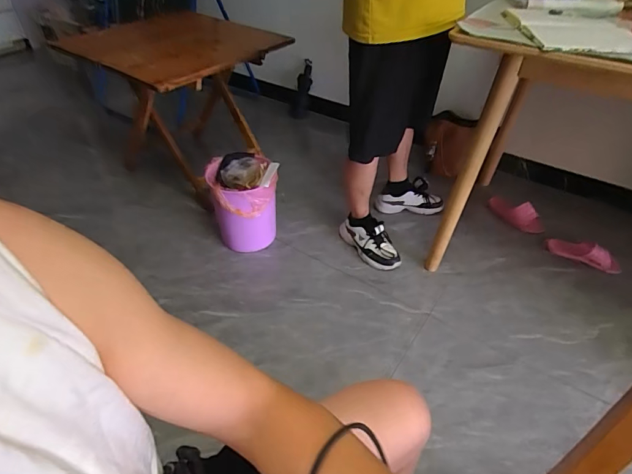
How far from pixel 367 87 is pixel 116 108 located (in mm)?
1283

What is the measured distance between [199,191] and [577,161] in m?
1.455

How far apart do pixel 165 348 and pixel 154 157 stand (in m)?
1.772

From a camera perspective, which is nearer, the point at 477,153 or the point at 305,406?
the point at 305,406

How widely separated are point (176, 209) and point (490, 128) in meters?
1.121

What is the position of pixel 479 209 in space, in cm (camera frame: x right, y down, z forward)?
(64.3, -10.8, 158.4)

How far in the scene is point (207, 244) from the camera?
1.413 meters

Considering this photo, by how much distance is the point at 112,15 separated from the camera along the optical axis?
200.6 cm

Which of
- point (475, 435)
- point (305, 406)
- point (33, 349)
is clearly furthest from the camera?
point (475, 435)

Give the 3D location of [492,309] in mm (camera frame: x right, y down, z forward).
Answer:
(536, 220, 1220)

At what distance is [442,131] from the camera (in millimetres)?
1636

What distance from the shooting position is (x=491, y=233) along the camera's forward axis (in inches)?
58.26

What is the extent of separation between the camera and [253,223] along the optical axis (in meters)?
1.379

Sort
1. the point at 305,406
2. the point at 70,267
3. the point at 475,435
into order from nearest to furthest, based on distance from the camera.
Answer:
1. the point at 70,267
2. the point at 305,406
3. the point at 475,435

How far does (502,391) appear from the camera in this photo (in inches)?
40.71

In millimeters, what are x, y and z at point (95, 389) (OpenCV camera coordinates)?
(-120, 83, 223)

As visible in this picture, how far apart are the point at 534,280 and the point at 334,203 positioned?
75.7 cm

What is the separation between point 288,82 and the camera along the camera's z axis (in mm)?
2118

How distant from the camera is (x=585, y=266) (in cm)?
135.4

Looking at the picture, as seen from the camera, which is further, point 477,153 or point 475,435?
point 477,153

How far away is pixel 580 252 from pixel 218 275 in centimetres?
121.6

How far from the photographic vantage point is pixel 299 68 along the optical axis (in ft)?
6.528

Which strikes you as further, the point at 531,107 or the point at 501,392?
the point at 531,107
